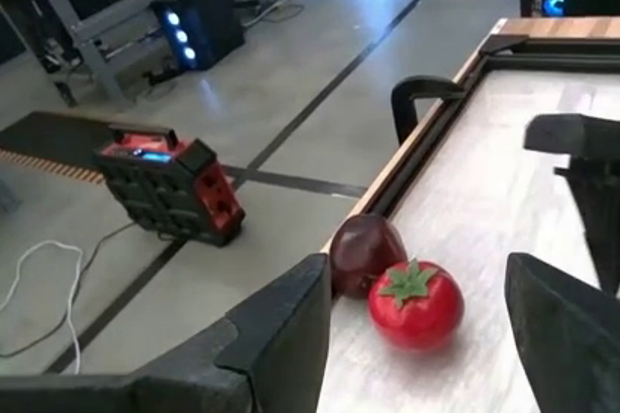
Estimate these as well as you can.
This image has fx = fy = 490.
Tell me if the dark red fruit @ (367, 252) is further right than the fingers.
no
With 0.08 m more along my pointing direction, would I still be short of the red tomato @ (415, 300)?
yes
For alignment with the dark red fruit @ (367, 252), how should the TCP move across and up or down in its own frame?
0.02 m left, then 0.13 m down
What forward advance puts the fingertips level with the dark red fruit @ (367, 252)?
about 0.27 m
